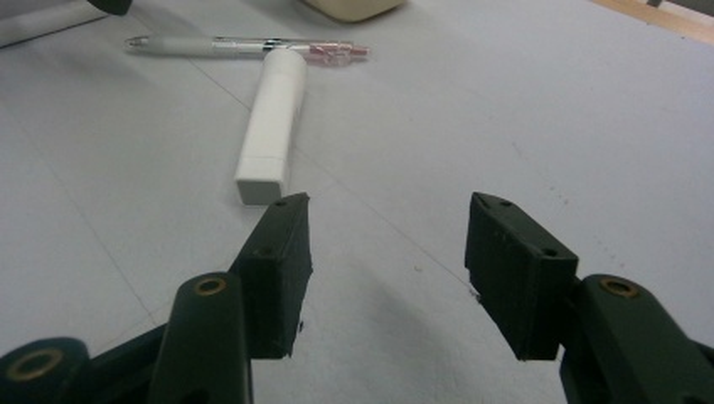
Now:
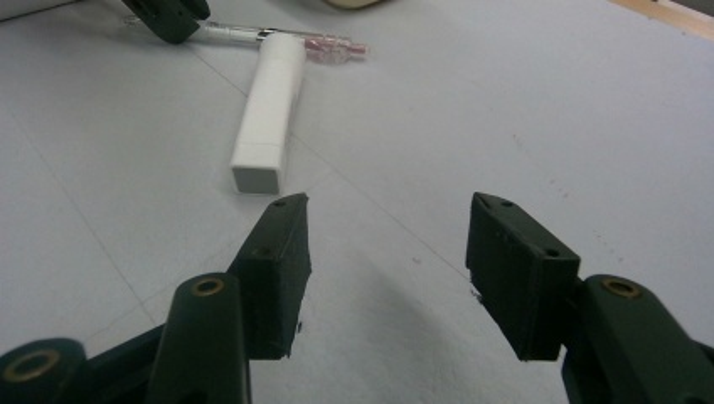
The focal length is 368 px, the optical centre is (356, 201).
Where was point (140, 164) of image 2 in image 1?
[148, 178]
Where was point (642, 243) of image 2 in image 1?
[643, 248]
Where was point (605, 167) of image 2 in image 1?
[605, 173]
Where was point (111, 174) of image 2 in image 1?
[120, 188]
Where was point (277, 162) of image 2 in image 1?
[280, 175]
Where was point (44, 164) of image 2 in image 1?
[56, 180]
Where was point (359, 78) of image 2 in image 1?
[360, 90]
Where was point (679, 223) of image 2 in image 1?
[680, 227]
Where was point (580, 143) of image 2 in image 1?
[579, 150]
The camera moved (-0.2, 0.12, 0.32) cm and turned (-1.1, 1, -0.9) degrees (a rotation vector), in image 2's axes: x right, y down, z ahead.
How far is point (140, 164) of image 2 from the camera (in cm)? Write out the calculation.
Match in image 1: (148, 178)
Lens distortion: small
Corrected for the turn = (148, 178) rotated by (1.1, -1, 0.9) degrees = (140, 167)
Disparity in y = 167 - 164 = 3 px, too small to triangulate
Depth by eye ~ 16.1 cm
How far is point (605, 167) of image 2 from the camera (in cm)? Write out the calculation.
Match in image 1: (605, 173)
Lens distortion: small
Corrected for the turn = (605, 173) rotated by (1.1, -1, 0.9) degrees = (597, 170)
Disparity in x = 597 - 605 = -8 px, too small to triangulate
Depth by eye ~ 18.4 cm
